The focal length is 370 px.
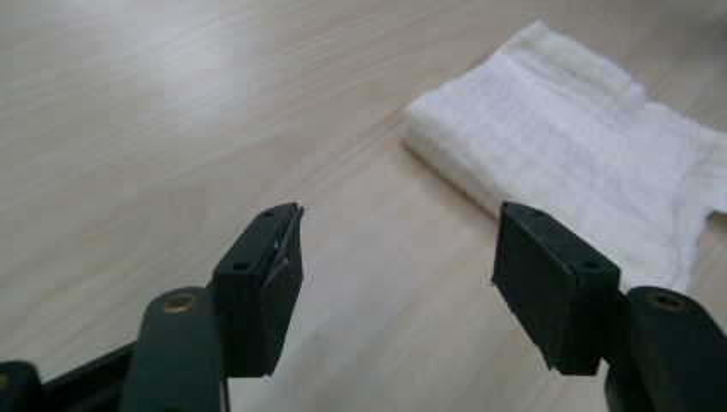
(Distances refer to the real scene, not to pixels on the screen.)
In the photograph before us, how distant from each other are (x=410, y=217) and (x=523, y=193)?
0.186 feet

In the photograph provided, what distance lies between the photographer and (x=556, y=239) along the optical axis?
0.08 m

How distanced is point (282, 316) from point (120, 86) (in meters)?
0.20

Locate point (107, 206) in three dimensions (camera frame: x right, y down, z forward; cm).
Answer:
(-11.9, 0.0, 17.2)

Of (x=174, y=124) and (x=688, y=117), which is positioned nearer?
(x=174, y=124)

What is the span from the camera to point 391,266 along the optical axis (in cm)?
17.2

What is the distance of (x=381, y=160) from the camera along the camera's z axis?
20.5 cm

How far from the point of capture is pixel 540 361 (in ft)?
0.51

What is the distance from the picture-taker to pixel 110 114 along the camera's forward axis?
0.659ft

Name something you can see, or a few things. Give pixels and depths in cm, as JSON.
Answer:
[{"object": "cloth", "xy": [582, 163], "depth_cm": 20.6}]

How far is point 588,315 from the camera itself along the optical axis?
69 mm

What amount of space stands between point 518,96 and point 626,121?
7.8 centimetres

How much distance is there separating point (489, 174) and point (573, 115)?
8.3cm

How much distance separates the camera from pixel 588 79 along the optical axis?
0.24 m

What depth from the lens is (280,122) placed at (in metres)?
0.21

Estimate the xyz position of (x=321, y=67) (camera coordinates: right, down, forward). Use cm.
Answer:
(-2.7, -9.0, 24.0)

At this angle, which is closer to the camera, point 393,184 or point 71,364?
point 71,364

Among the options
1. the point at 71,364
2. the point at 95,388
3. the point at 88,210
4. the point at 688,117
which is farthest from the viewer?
the point at 688,117
